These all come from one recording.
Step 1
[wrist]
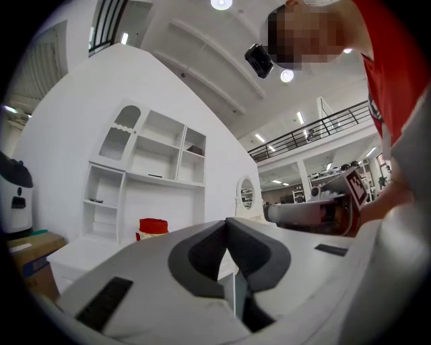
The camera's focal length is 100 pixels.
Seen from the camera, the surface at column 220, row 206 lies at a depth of 1.3m.
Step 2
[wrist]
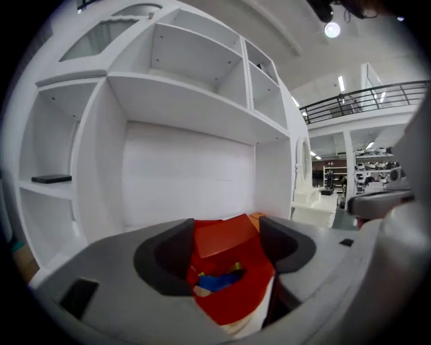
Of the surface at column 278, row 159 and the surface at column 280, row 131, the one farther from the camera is the surface at column 278, row 159.
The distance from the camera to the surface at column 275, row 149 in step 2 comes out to 0.5m.
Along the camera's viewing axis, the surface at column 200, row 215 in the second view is 0.4m out.
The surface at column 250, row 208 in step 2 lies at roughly 0.6m from the camera.
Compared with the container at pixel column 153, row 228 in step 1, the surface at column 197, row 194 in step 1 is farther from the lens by 0.6m.
